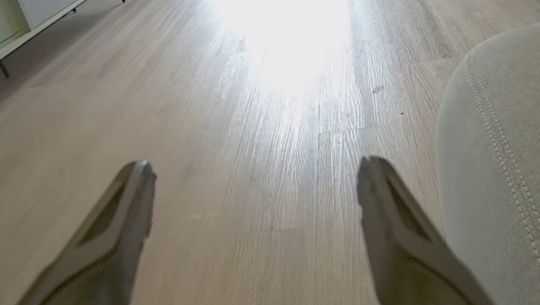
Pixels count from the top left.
1. Distance of pixel (336, 76) from the lens?
Its depth is about 1.31 m.
2. Distance of pixel (231, 59) from the lens?
Its depth is about 1.58 m.
3. Distance of pixel (319, 83) from the lens?
Its depth is about 1.30 m.
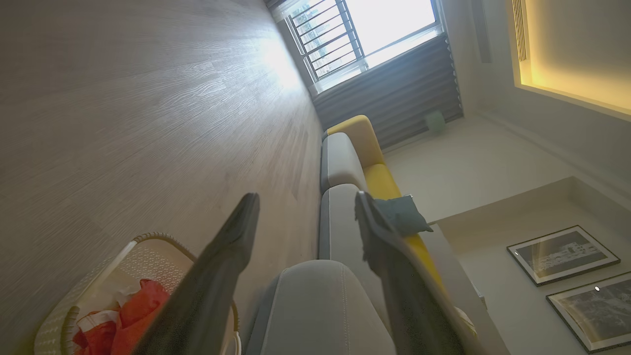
4. Distance of pixel (302, 105) from the lens?
Its depth is about 2.67 m.
5. Distance of the basket near (143, 261) from the lens?
Its depth is about 0.46 m.
6. Distance of pixel (302, 209) from the lens?
Its depth is about 1.56 m.
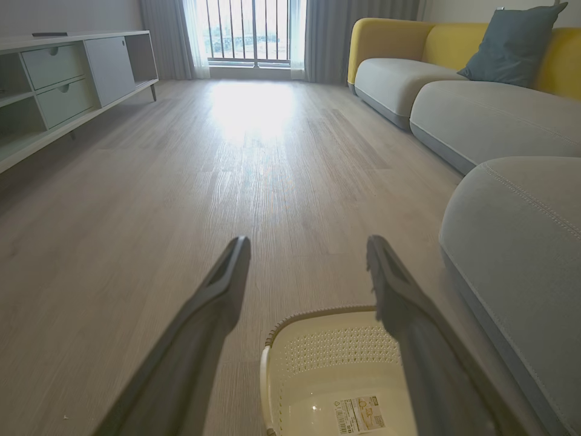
7. Distance of pixel (70, 103) from the lens?
Its depth is about 1.31 m.
8. Distance of the blue cushion near (512, 42) from the lens?
Its depth is about 1.38 m.
9. Distance of the seat near (560, 260) from the lens?
Its depth is about 0.40 m.
